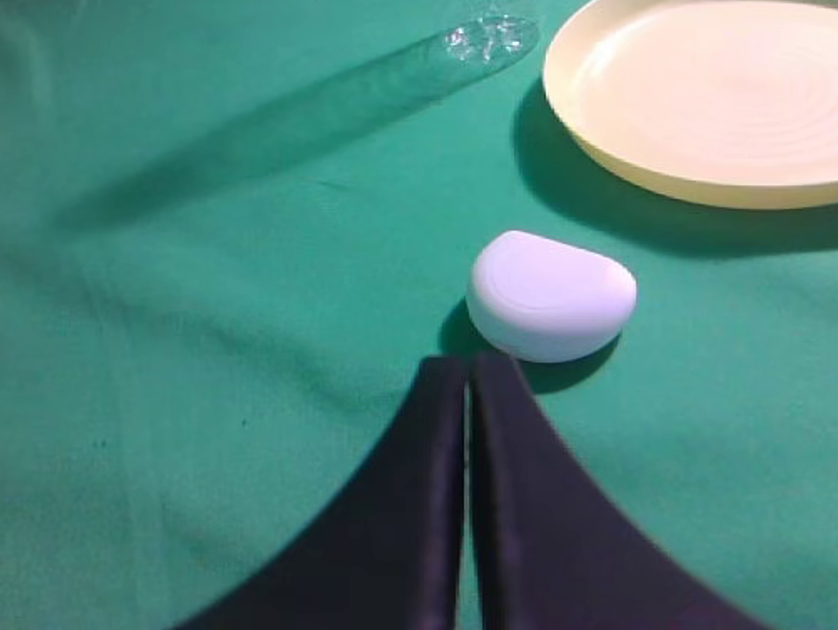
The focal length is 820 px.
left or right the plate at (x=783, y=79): right
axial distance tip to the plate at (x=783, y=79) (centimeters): 26.5
